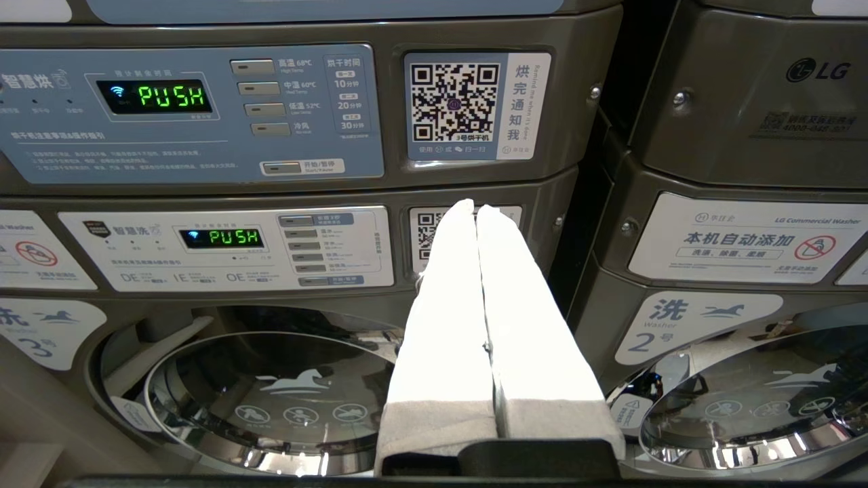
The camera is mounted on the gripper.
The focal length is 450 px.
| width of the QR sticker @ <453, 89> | 6.1 centimeters |
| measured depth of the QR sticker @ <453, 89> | 31.1 centimeters |
